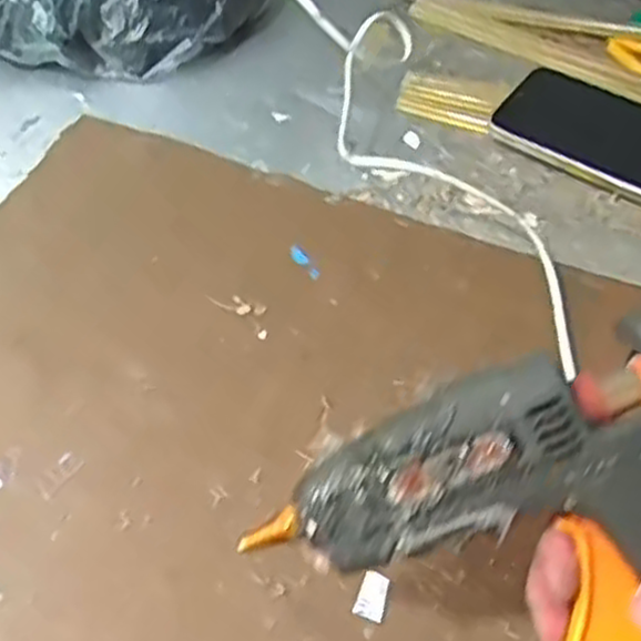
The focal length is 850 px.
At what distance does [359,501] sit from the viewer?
286 millimetres

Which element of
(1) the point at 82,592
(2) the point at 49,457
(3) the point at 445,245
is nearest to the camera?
(1) the point at 82,592

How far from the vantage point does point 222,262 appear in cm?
53.8

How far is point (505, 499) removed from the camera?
28.9cm

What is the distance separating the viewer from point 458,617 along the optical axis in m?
0.386

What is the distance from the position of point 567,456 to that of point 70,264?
366 millimetres

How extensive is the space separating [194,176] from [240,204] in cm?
4.7

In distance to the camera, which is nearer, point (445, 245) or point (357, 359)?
point (357, 359)

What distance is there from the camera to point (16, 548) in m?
0.415

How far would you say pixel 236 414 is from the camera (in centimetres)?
47.2

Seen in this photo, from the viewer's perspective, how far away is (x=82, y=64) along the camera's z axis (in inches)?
26.87

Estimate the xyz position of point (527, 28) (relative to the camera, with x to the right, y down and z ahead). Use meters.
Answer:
(0.170, -0.241, 0.709)

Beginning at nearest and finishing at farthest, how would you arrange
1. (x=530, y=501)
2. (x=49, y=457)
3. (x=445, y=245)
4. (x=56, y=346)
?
(x=530, y=501), (x=49, y=457), (x=56, y=346), (x=445, y=245)

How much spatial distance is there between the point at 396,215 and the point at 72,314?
22.1cm

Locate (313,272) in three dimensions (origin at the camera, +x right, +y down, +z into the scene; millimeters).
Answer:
(-5, -30, 535)

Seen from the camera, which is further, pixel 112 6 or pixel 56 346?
pixel 112 6

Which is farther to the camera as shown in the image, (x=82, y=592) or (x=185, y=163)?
(x=185, y=163)

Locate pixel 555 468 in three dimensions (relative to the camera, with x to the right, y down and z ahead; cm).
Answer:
(7.9, 5.0, 28.7)

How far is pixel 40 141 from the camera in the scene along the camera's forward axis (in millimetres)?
637

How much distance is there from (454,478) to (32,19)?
0.538 meters

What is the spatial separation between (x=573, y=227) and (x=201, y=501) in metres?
0.301

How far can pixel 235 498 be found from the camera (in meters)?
0.433

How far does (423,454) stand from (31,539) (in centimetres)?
22.8
